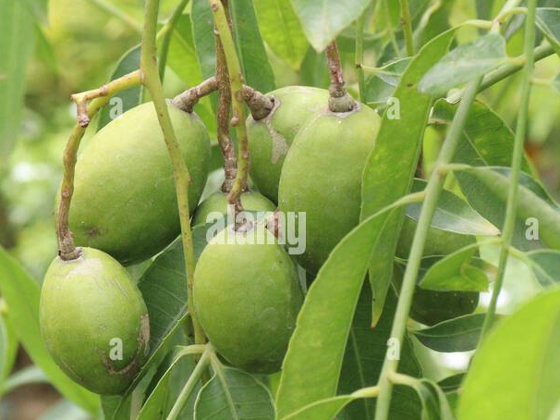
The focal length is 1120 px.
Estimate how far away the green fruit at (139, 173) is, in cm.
60.1
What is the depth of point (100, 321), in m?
0.59
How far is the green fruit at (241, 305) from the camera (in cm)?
55.1
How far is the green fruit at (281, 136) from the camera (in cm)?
61.4
